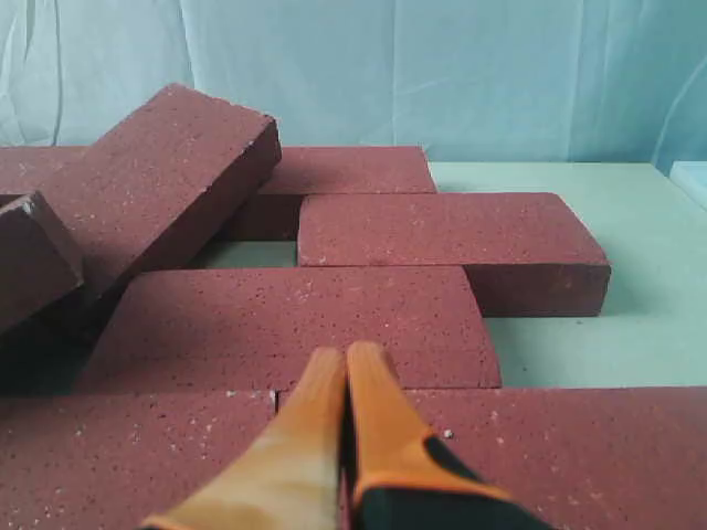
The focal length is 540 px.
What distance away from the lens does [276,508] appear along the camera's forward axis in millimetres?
62

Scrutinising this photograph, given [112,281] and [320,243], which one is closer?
[112,281]

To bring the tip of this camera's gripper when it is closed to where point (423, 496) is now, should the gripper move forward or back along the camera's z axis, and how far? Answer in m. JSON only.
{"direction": "back", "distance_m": 0.055}

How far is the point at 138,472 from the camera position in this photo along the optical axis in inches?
9.86

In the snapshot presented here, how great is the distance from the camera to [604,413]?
0.910 ft

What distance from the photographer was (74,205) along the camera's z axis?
1.364ft

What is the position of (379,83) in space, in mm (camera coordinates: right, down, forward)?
(32, -187, 642)

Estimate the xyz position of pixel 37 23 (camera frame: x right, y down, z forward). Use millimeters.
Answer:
(-355, -246, 617)

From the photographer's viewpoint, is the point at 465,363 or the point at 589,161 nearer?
the point at 465,363

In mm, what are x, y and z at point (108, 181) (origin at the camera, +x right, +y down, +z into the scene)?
(-193, -48, 434)

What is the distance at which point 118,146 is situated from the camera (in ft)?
1.513

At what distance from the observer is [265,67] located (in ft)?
2.102

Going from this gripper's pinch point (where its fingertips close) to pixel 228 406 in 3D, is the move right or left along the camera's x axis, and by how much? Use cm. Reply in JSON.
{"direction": "left", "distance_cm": 6.3}

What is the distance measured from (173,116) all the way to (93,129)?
262 millimetres

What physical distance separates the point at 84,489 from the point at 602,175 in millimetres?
610

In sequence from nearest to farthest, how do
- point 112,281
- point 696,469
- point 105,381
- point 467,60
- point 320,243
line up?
point 696,469
point 105,381
point 112,281
point 320,243
point 467,60

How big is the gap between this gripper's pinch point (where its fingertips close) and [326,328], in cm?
22.2

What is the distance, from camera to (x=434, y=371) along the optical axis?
1.018ft

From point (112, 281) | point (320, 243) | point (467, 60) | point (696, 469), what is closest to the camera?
point (696, 469)

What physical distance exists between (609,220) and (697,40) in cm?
23.3

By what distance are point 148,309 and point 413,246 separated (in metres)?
0.195

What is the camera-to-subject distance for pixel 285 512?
2.39 inches

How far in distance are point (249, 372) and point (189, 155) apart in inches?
8.69

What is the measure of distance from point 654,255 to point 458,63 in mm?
291

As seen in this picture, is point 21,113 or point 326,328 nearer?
point 326,328

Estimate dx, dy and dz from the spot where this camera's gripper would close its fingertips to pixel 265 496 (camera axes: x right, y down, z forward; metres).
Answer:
(-0.010, -0.002, -0.056)

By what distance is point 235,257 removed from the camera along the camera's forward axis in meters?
0.494
